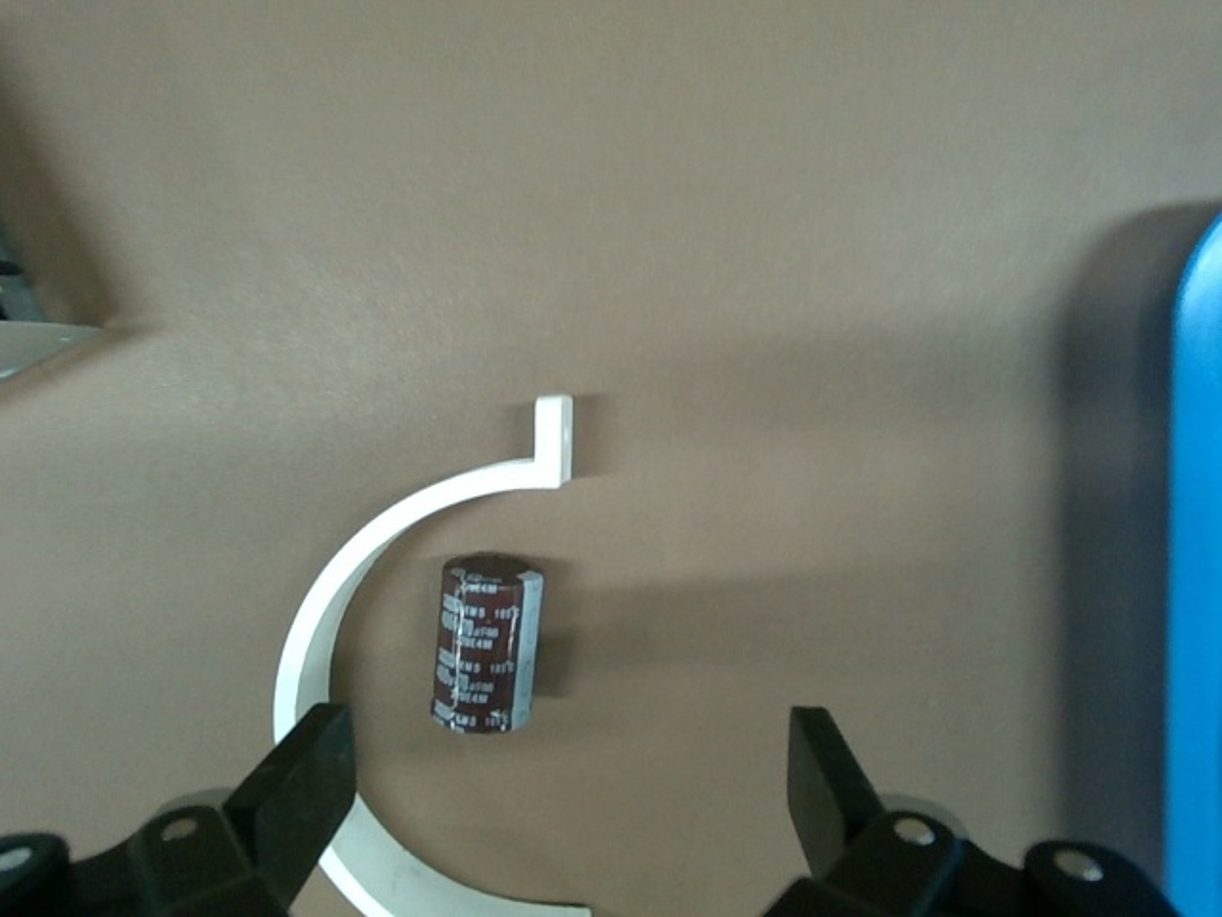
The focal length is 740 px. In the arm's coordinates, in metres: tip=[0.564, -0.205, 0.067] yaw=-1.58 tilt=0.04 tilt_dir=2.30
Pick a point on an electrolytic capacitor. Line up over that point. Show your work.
Electrolytic capacitor: pixel (487, 644)
Going straight down, the gripper lands at: (591, 635)
Error right in the image: about -0.027 m
Error up in the image: about 0.008 m
Image right, in the arm's axes = (cos(yaw), sin(yaw)) = (cos(-1.58), sin(-1.58)) = (-0.009, -1.000)
Image up, in the arm's axes = (-sin(yaw), cos(yaw)) = (1.000, -0.009)
Move = error right * image right + error up * image up = -0.027 * (-0.009, -1.000) + 0.008 * (1.000, -0.009) = (0.008, 0.027) m
New position = tip + move = (0.564, -0.205) + (0.008, 0.027) = (0.572, -0.178) m
Length of the move = sqrt(0.008^2 + 0.027^2) = 0.028 m
Lined up to begin with (within 0.02 m)? 0.028 >= 0.02, so no
